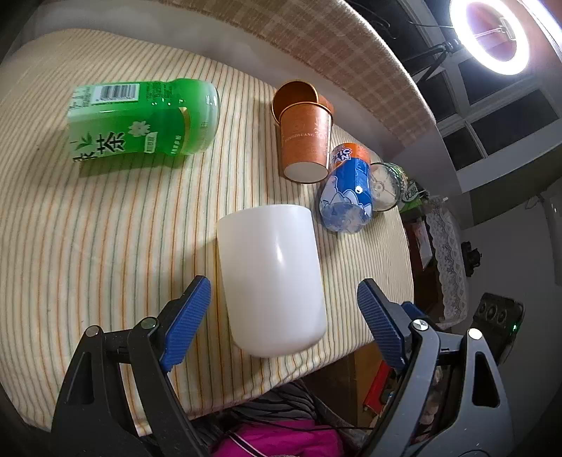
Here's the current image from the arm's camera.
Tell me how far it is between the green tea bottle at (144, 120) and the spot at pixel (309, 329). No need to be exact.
about 173 mm

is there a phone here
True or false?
false

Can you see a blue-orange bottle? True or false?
true

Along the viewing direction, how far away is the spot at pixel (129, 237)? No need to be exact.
about 133 mm

